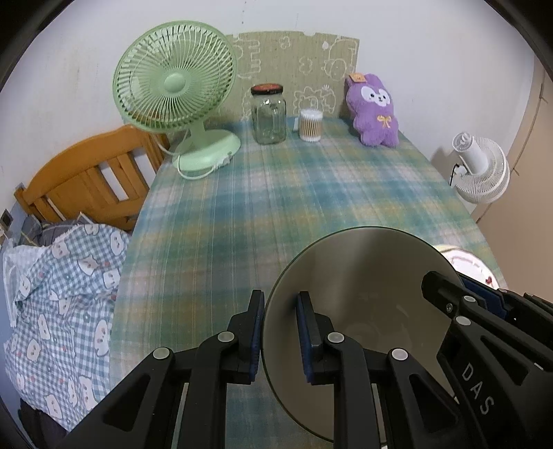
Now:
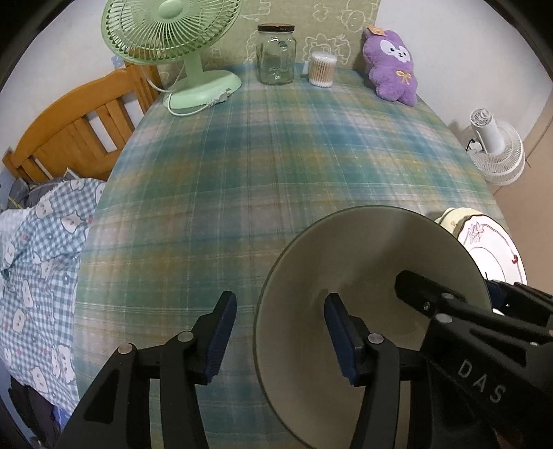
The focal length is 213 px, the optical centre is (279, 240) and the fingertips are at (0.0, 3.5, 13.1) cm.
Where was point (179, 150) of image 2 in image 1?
[193, 214]
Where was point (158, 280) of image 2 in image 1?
[187, 324]
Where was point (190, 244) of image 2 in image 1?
[211, 296]
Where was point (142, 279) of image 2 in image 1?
[173, 323]
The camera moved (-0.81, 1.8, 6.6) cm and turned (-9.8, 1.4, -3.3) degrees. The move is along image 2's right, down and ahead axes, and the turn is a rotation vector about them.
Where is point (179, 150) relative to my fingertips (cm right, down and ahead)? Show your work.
In image 1: (193, 214)
Lens distortion: too large to triangulate
Estimated depth ~ 26.0 cm
Right of the camera ~ -14.1 cm
Down from the camera ~ -13.0 cm
From the fingertips = (right, down, depth) - fingertips = (-14.1, -13.0, 26.0) - (0.0, 3.5, 13.1) = (-14.1, -16.5, 12.9) cm
Is that point where the fingertips would close? no
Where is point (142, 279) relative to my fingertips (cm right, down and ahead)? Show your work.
In image 1: (173, 323)
Lens distortion: too large to triangulate
Estimated depth ~ 18.1 cm
Right of the camera ~ -13.8 cm
Down from the camera ~ 3.9 cm
From the fingertips = (right, down, depth) - fingertips = (-13.8, 3.9, 18.1) - (0.0, 3.5, 13.1) = (-13.8, 0.4, 5.0) cm
Is that point where the fingertips would close? no
